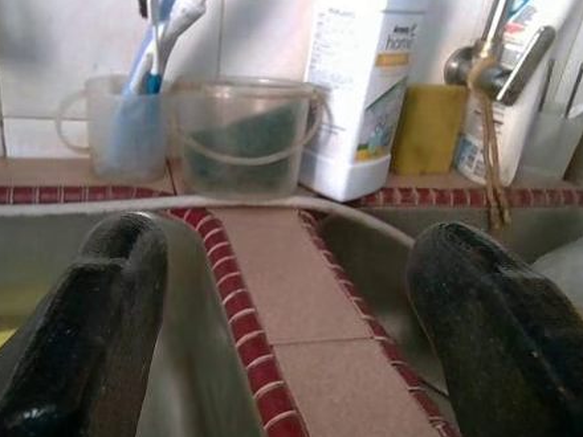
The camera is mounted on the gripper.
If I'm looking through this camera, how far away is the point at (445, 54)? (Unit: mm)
About 548 millimeters
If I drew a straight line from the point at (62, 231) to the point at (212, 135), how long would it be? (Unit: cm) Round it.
About 14 centimeters
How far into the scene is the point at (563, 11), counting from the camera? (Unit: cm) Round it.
About 49 centimeters
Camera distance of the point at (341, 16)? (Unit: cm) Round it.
About 42 centimeters
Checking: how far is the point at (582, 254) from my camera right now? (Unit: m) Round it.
About 0.54 meters
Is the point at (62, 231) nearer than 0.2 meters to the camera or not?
No
